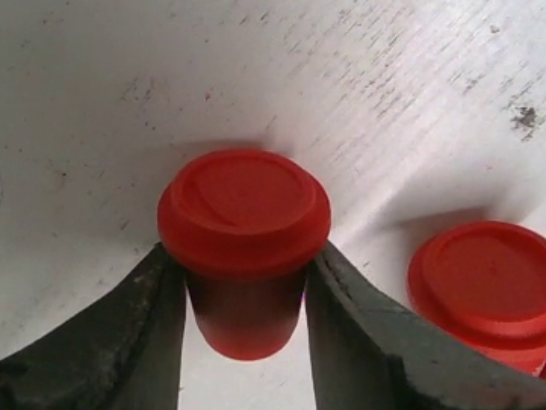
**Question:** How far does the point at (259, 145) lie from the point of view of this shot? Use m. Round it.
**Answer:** 0.14 m

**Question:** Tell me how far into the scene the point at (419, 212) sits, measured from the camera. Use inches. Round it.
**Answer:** 6 in

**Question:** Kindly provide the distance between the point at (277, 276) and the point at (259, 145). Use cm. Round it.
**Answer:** 3 cm

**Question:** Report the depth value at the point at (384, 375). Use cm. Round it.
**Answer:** 7 cm

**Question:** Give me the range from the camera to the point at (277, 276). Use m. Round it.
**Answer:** 0.12 m

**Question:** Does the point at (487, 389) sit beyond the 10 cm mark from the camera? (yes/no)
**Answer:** no

